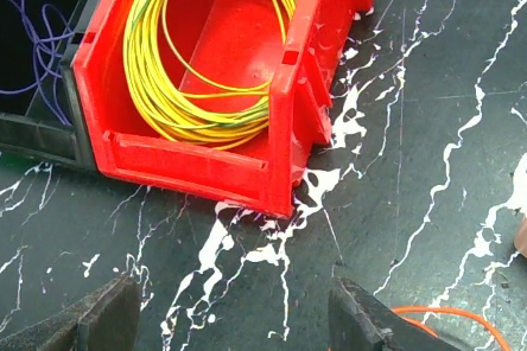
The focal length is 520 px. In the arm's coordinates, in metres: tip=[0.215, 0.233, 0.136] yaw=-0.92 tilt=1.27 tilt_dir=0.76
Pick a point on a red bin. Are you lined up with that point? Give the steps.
Red bin: pixel (222, 18)
Spot straight below the gripper: (325, 348)
Offset right in the picture ≈ -0.052 m
Offset up in the picture ≈ 0.217 m
Picture right, in the arm's axes = (cos(yaw), sin(yaw)) = (cos(-0.92), sin(-0.92)) = (0.606, -0.796)
Picture up, in the arm's axes = (-sin(yaw), cos(yaw)) = (0.796, 0.606)
Move = offset right × picture right + offset up × picture up = -0.052 × (0.606, -0.796) + 0.217 × (0.796, 0.606) = (0.141, 0.173) m
Target = tip + move = (0.215, 0.233) + (0.141, 0.173) = (0.356, 0.406) m
Length of the move = √(0.141² + 0.173²) = 0.223 m
Lined up (within 0.02 m)? 0.223 ≥ 0.02, so no
